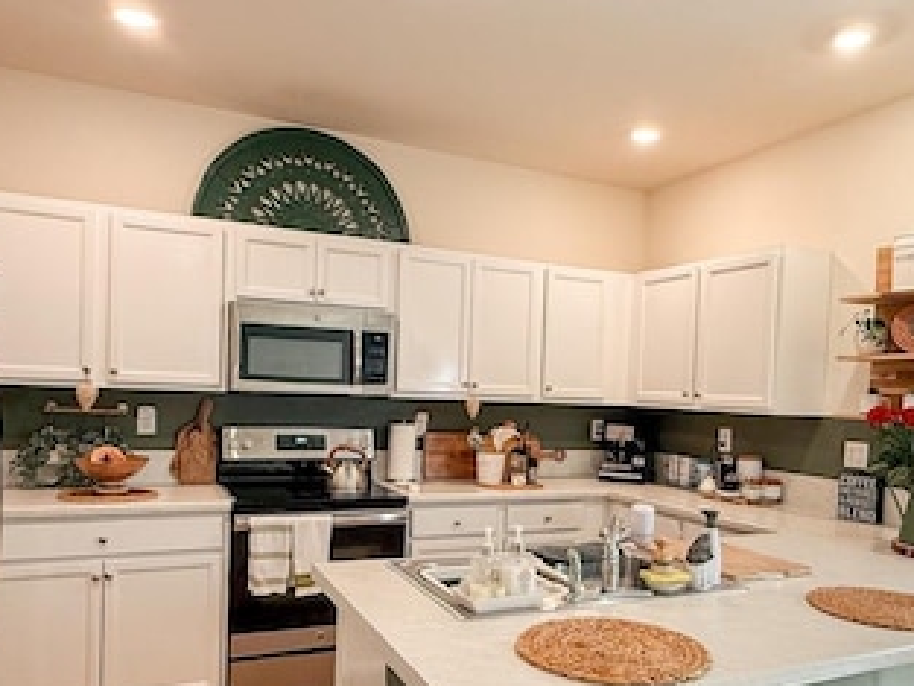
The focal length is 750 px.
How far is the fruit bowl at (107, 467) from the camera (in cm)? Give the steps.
Endpoints: (75, 461), (147, 461)
Real span ≈ 30.6 cm
Span in pixels = 147 - 75 = 72 px
Distance = focal length * real span / span in pixels = 750 * 30.6 / 72 = 318.8 cm
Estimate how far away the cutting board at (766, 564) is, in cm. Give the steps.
Endpoints: (722, 552), (808, 576)
Real span ≈ 27.8 cm
Span in pixels = sqrt((808 - 722)^2 + (576 - 552)^2) = 89 px
Distance = focal length * real span / span in pixels = 750 * 27.8 / 89 = 234.3 cm
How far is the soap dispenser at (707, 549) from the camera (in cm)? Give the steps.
Endpoints: (704, 509), (705, 590)
Real span ≈ 21.7 cm
Span in pixels = sqrt((705 - 704)^2 + (590 - 509)^2) = 81 px
Distance = focal length * real span / span in pixels = 750 * 21.7 / 81 = 200.9 cm
